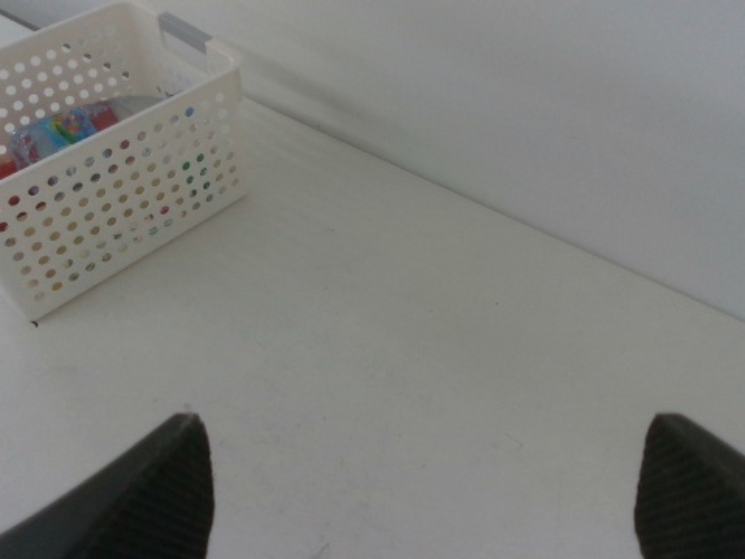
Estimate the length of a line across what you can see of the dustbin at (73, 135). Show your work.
Actual size: about 22.0 cm
Edges: (17, 42), (145, 255)
Size in pixels = sqrt((145 - 17)^2 + (255 - 42)^2) = 249 px
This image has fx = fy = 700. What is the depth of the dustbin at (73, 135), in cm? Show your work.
Depth = focal length * actual size / size in pixels = 700 * 22.0 / 249 = 61.8 cm
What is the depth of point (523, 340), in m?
0.578
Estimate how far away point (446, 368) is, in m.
0.557
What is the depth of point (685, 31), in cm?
47.6
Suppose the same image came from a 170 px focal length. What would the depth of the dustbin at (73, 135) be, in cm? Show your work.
Depth = focal length * actual size / size in pixels = 170 * 22.0 / 249 = 15.0 cm
